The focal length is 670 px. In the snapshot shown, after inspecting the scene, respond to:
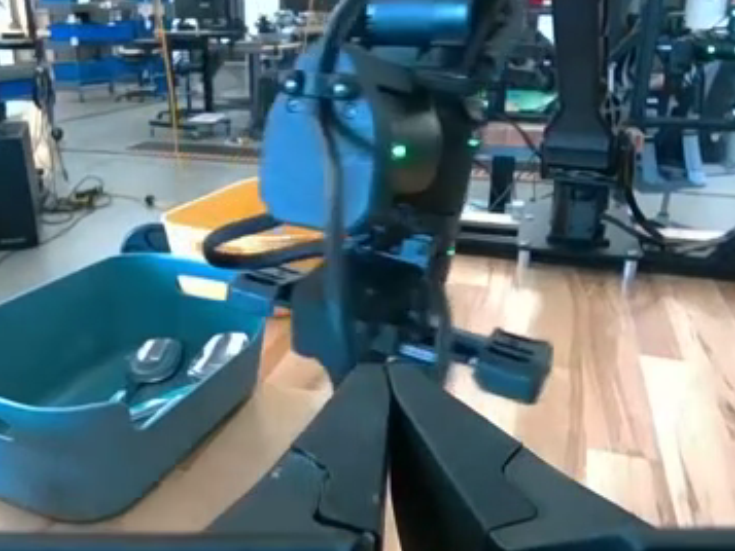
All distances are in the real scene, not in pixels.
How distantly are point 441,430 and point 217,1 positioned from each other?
525.3 cm

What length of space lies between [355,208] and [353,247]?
0.183 ft

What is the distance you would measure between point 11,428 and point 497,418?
292 millimetres

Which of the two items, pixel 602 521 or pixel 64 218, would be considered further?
pixel 64 218

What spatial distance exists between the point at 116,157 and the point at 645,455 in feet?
16.748

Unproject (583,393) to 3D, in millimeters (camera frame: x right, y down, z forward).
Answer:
(152, 84, 482)

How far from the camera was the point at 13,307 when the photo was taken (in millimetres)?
418

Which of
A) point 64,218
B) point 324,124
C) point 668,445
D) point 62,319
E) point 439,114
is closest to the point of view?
point 324,124

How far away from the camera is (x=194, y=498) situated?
36.1cm

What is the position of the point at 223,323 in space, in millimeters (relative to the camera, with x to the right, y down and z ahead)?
(-105, 35, 477)

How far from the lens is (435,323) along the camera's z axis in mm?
319

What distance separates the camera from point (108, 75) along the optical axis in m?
5.271

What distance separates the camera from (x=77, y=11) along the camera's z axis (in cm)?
483.3

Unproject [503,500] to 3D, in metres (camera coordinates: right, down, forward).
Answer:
(0.013, 0.021, 0.064)

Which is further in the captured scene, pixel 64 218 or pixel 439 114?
pixel 64 218

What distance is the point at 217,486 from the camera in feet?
1.218

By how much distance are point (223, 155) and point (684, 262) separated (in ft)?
15.407

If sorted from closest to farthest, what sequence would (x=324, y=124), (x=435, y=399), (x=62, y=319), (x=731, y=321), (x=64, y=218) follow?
1. (x=435, y=399)
2. (x=324, y=124)
3. (x=62, y=319)
4. (x=731, y=321)
5. (x=64, y=218)

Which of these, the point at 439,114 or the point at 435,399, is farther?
the point at 439,114

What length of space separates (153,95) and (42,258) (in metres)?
2.600

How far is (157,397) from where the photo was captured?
447 mm

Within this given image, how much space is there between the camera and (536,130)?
5.534ft

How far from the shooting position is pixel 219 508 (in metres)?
0.355
